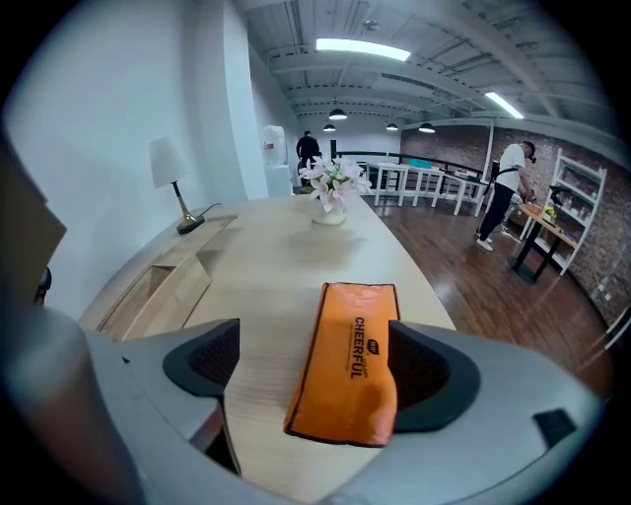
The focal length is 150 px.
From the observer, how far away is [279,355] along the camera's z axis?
0.168 m

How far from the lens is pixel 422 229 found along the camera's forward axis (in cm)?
177.0

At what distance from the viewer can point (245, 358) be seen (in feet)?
0.534

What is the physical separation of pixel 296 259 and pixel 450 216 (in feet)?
10.097

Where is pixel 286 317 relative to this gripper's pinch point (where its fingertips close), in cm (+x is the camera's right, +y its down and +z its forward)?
(-3.5, 4.9, 10.8)

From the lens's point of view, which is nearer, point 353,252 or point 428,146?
point 353,252

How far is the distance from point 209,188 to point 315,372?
1303 millimetres

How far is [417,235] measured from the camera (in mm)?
1666

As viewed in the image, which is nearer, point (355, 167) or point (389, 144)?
point (355, 167)

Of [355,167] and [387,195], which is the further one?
[387,195]

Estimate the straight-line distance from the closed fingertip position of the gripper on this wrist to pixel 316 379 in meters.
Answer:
0.046

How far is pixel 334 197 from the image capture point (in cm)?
36.1

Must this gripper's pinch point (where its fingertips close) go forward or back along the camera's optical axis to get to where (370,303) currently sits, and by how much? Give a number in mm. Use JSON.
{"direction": "forward", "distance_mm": 35}

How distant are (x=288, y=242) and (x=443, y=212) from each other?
311.9 cm

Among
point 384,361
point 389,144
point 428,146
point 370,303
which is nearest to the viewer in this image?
point 384,361

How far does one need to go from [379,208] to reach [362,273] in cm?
244.1

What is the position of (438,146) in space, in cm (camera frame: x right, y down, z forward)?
(335.0, -280.9, 282.7)

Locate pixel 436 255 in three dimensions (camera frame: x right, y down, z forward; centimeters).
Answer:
(130.5, 5.8, 133.1)

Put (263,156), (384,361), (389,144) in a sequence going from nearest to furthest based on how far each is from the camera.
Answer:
(384,361), (263,156), (389,144)

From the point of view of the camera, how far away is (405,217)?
2.075 meters

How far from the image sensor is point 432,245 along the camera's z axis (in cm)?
148.7

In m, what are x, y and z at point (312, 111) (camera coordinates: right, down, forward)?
(-0.064, -4.492, 3.800)

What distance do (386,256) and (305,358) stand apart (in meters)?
0.260

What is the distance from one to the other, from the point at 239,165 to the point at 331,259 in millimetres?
1049

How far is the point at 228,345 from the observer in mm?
64

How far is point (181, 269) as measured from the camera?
0.204 metres

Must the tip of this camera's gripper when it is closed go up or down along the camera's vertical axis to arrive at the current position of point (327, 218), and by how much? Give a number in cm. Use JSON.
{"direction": "up", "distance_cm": 14.8}
